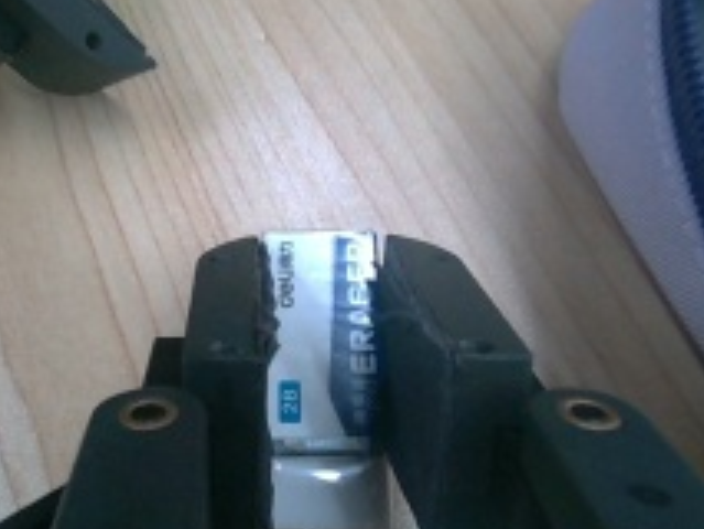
camera distance the spot at [464, 87] minus the spot at [77, 18] (meters) = 0.032
camera distance the spot at [137, 335] minus the spot at [418, 335] (meters) = 0.037
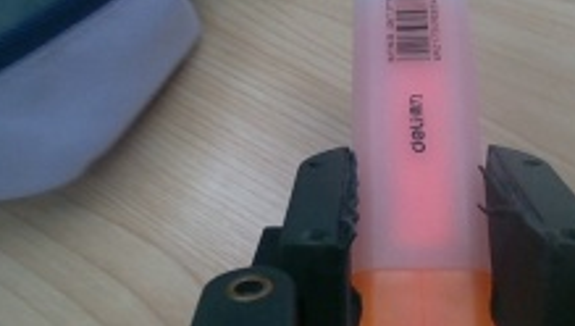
camera distance the spot at [3, 77] minus the spot at [431, 140] (meters) = 0.051
camera distance the orange highlighter seen at [418, 111] minus the spot at [213, 306] (meters) = 0.037
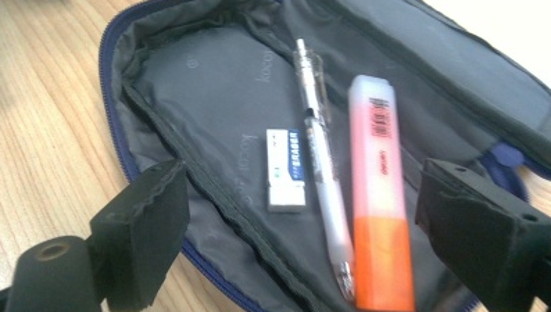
camera distance the case seen at [190, 81] minus the highlighter seen at [379, 193] (meters) = 0.036
